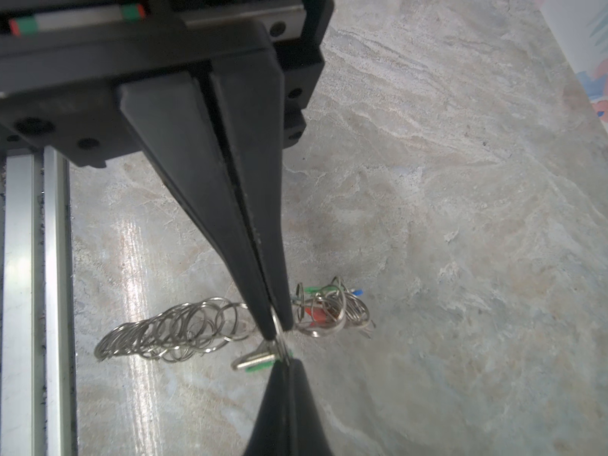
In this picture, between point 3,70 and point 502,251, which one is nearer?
point 3,70

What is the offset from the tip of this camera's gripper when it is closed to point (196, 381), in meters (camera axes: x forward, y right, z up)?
(0.116, -0.083, -0.070)

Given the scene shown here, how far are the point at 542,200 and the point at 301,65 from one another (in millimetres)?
394

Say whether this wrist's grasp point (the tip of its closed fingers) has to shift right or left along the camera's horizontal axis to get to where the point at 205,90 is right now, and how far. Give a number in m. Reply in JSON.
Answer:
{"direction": "left", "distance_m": 0.021}

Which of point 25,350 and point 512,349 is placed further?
point 512,349

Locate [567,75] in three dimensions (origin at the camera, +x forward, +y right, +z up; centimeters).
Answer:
(42.8, 40.5, 22.1)

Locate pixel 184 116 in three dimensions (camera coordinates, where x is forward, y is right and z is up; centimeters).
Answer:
(6.5, -3.2, 2.7)

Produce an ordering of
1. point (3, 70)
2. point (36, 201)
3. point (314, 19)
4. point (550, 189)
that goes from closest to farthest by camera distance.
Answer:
1. point (3, 70)
2. point (314, 19)
3. point (36, 201)
4. point (550, 189)

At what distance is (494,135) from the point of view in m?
0.360

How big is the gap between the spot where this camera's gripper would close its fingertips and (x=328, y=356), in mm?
160

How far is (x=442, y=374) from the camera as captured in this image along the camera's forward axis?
26.0 centimetres

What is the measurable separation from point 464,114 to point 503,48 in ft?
0.509

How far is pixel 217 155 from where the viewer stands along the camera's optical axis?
0.070 metres

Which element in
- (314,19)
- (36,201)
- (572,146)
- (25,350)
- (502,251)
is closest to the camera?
(314,19)

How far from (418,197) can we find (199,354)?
27.5cm

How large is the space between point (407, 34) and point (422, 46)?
0.027 meters

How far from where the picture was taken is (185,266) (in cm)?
23.0

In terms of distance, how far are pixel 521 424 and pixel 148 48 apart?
0.392m

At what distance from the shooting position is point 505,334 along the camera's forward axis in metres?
0.288

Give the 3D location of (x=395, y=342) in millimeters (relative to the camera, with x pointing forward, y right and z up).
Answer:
(258, 88, -105)

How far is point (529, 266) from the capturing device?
0.317 m

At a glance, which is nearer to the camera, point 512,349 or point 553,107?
point 512,349

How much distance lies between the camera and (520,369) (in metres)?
0.281

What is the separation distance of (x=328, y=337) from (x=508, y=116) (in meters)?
0.379

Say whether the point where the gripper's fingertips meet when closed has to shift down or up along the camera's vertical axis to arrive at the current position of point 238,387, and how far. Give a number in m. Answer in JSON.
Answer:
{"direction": "down", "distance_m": 0.077}

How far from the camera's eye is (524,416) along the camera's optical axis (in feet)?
0.883

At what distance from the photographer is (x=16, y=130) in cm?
6.1
